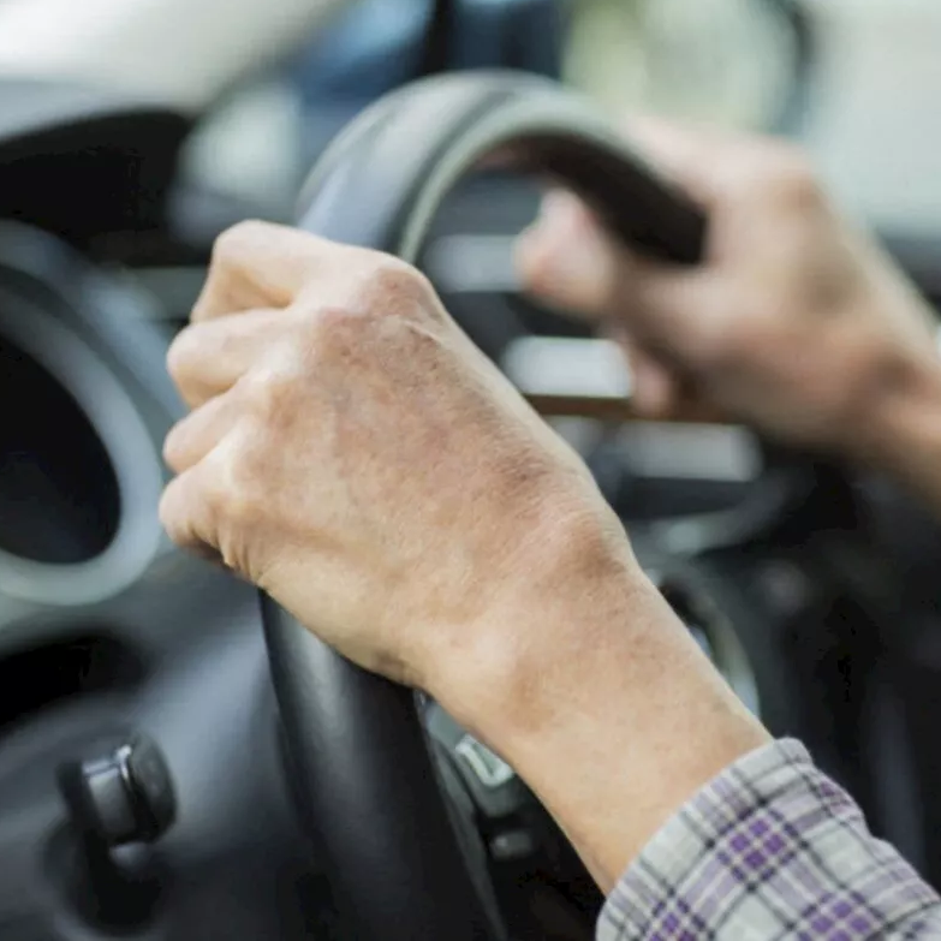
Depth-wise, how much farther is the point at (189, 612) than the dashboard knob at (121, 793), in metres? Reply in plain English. Relative to the camera, the point at (189, 612) is deeper than the dashboard knob at (121, 793) by 0.152 meters.
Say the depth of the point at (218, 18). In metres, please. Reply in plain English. Measured from the camera, the point at (218, 18) is 1.316 meters away.
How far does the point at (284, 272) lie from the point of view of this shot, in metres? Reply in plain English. The camera sees the point at (284, 272) at a depth of 0.907 meters.
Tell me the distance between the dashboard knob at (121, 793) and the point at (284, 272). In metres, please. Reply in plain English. The distance separating the dashboard knob at (121, 793) and the point at (284, 272) is roughly 0.180 meters.
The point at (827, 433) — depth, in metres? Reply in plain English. Seen from the camera, the point at (827, 433) lies at a depth of 1.249 meters.
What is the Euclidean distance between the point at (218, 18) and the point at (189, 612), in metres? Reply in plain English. The 3D distance between the point at (218, 18) and the point at (189, 612) comes to 0.344 meters.
